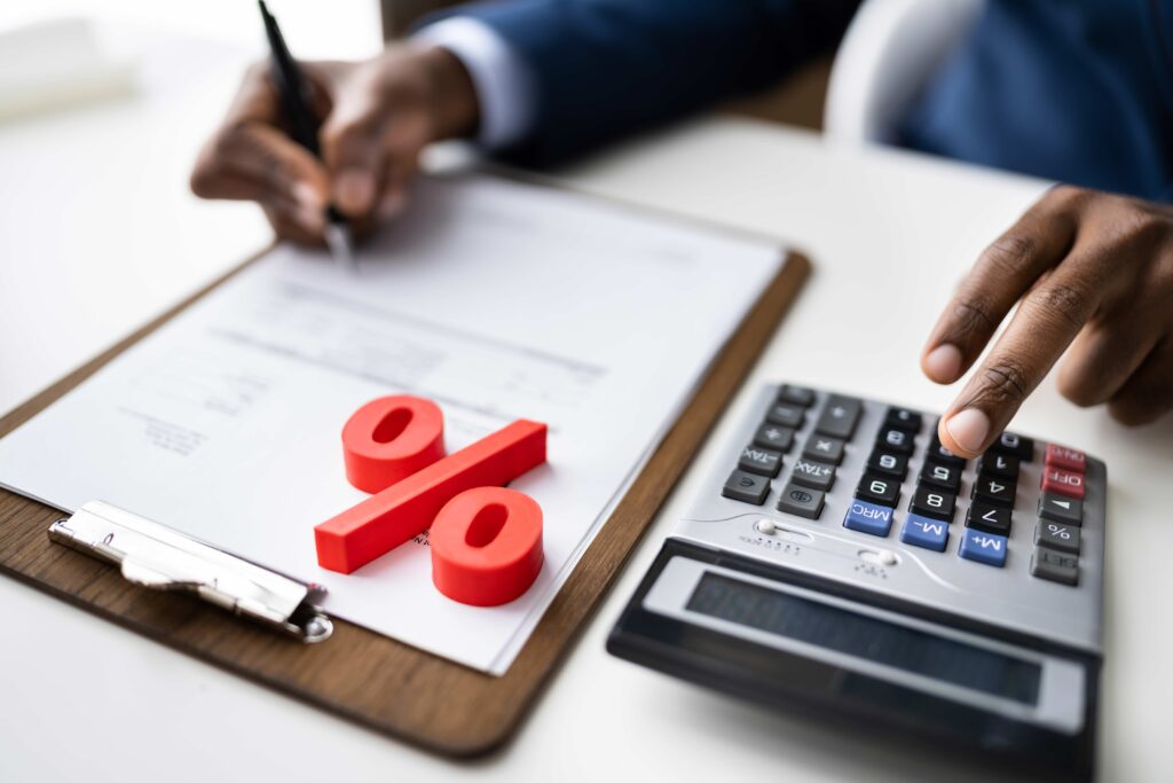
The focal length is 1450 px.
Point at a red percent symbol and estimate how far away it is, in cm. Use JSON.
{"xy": [439, 501], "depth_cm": 52.2}
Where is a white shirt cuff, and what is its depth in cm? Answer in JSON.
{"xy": [488, 77], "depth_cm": 78.8}
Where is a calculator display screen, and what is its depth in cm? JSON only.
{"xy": [867, 636], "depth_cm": 47.0}
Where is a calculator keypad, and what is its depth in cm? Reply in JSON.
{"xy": [913, 511], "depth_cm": 51.7}
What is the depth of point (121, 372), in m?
0.605
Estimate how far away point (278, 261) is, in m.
0.702
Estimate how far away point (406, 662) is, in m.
0.473
